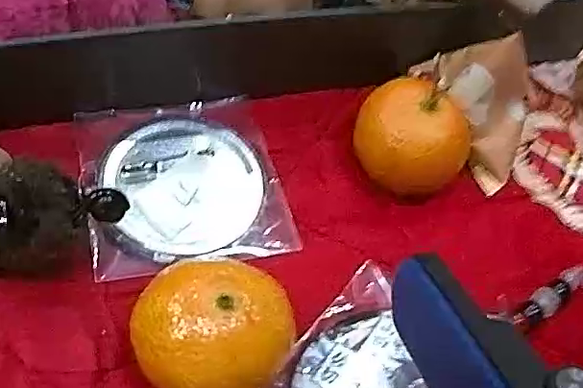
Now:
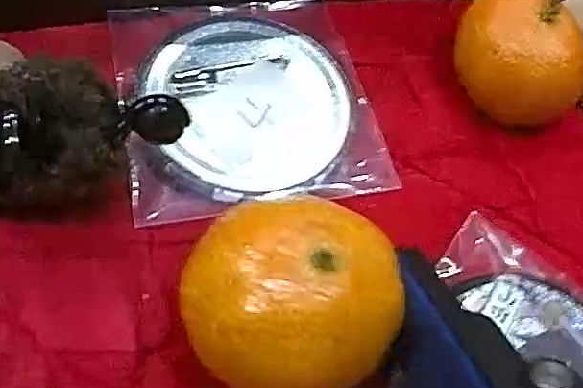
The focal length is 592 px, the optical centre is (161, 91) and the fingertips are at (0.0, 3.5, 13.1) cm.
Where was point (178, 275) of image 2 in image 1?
[127, 315]
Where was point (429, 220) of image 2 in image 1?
[326, 272]
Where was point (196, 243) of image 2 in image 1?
[140, 293]
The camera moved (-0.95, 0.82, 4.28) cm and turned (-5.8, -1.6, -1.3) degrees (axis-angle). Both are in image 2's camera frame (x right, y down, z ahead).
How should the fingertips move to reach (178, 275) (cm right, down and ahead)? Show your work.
In image 1: (127, 315)
Lens distortion: too large to triangulate
Estimated depth ≈ 11.4 cm
Right of the camera ≈ 0.3 cm
Down from the camera ≈ 3.7 cm
Offset = (right, down, depth) − fingertips = (0.3, 3.7, 11.4) − (0.0, 3.5, 13.1) = (0.3, 0.2, -1.7) cm
Would closing now pinch that exact spot? yes
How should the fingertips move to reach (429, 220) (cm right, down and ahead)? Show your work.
In image 1: (326, 272)
Lens distortion: too large to triangulate
Estimated depth ≈ 12.2 cm
Right of the camera ≈ 6.1 cm
Down from the camera ≈ 2.9 cm
Offset = (right, down, depth) − fingertips = (6.1, 2.9, 12.2) − (0.0, 3.5, 13.1) = (6.1, -0.6, -0.9) cm
Would closing now pinch that exact spot? no
